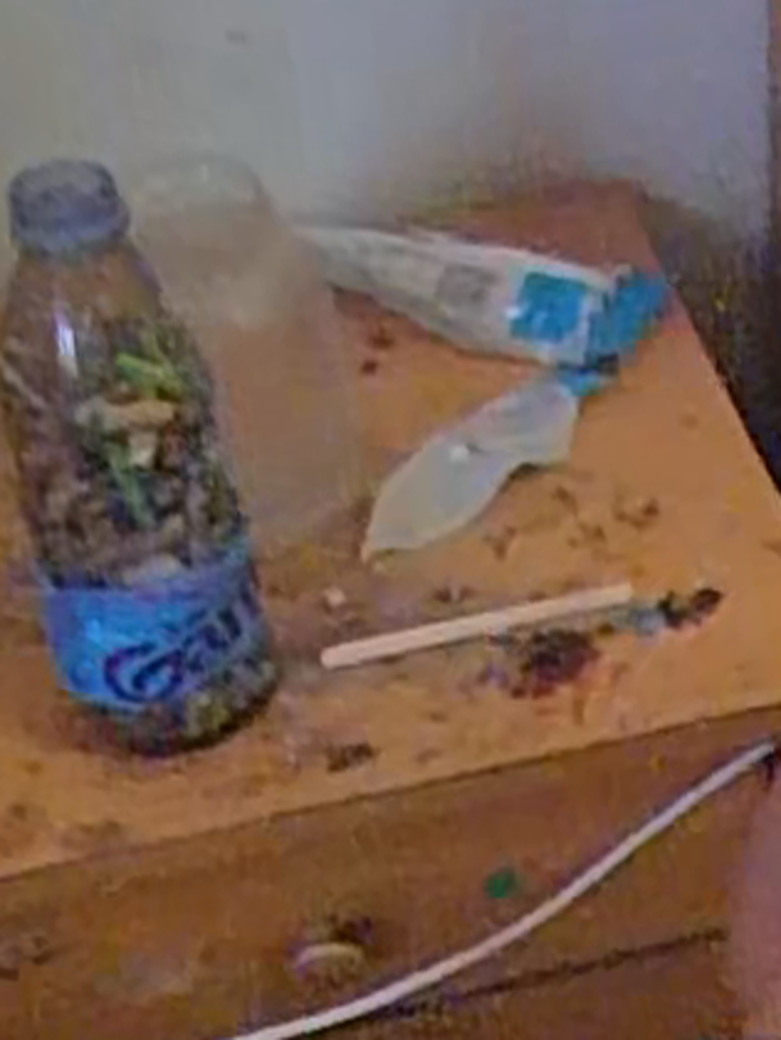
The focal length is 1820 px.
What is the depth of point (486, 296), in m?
0.738
